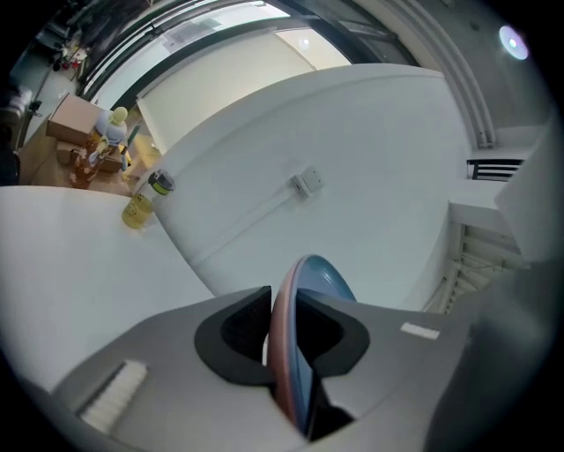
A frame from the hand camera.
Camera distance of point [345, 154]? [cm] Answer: Point [345, 154] sits about 47 cm away.
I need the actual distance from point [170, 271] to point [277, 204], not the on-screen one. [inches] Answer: I get 16 in.
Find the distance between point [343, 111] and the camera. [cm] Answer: 43 cm or so.
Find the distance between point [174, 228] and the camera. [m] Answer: Around 0.41 m.
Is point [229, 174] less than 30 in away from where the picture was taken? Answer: Yep.
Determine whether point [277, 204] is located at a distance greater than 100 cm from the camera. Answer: Nope.
